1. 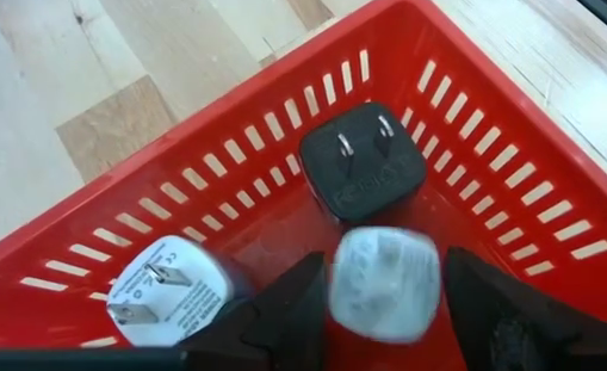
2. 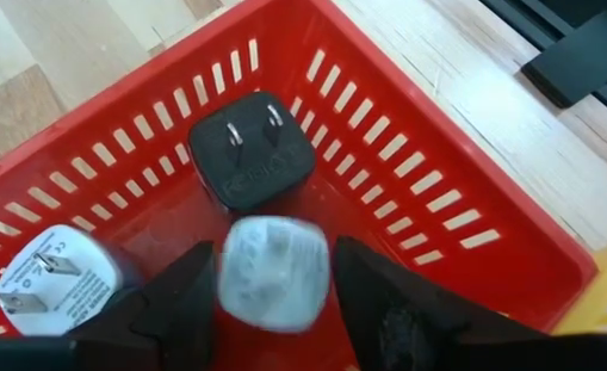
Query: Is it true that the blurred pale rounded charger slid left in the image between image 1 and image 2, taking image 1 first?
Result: yes
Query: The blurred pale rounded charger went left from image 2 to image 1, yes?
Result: no
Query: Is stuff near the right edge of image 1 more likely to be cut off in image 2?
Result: no
